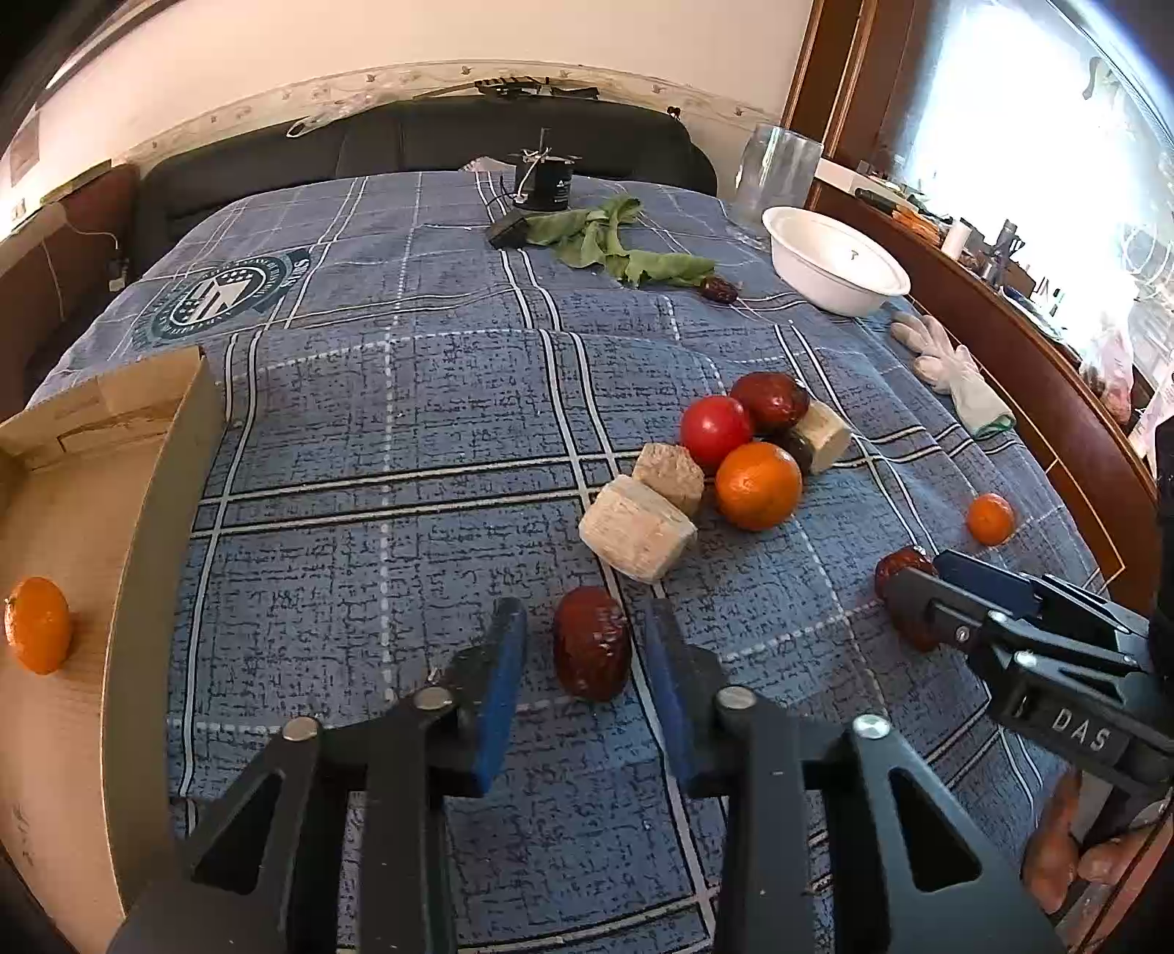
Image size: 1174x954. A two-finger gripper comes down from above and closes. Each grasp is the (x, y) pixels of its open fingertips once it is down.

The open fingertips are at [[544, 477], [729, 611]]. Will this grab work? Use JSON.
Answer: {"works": true}

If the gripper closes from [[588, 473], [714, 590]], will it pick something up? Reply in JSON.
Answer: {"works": true}

